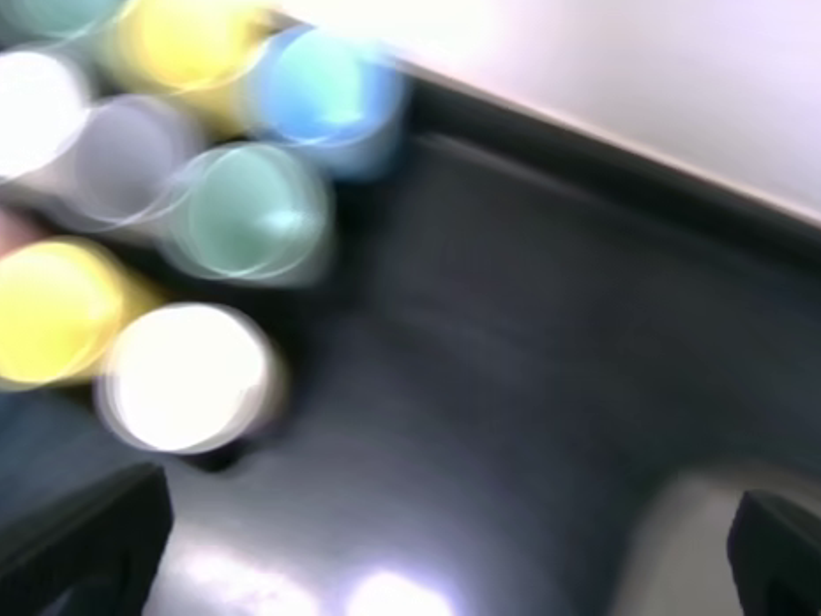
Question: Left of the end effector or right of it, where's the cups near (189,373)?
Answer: I'm going with left.

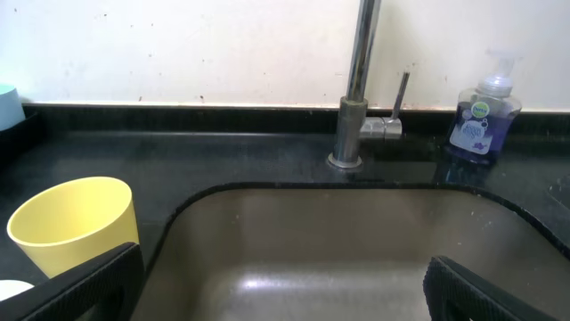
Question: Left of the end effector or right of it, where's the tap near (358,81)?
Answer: I'm going with right.

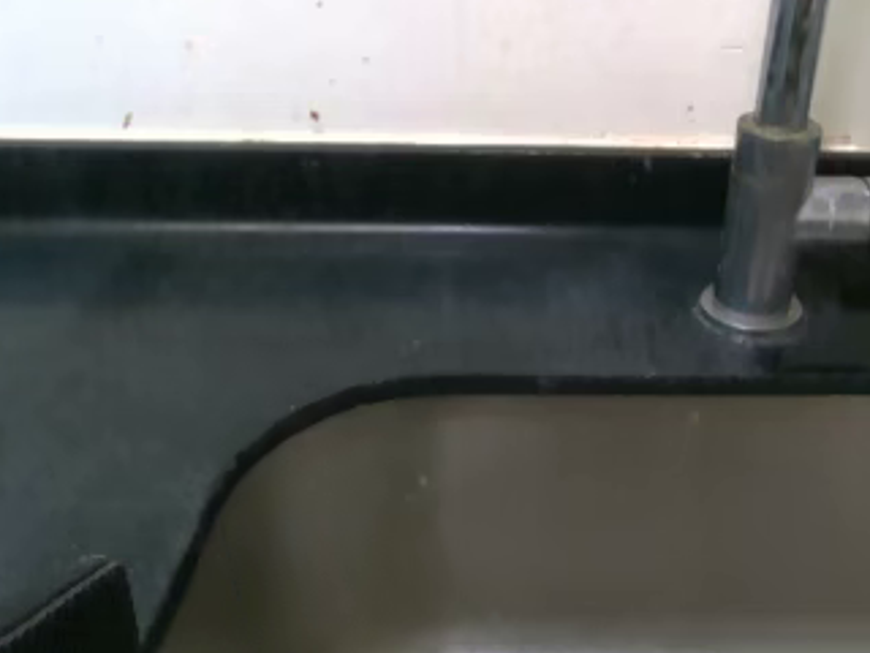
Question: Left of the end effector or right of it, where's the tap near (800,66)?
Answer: I'm going with right.

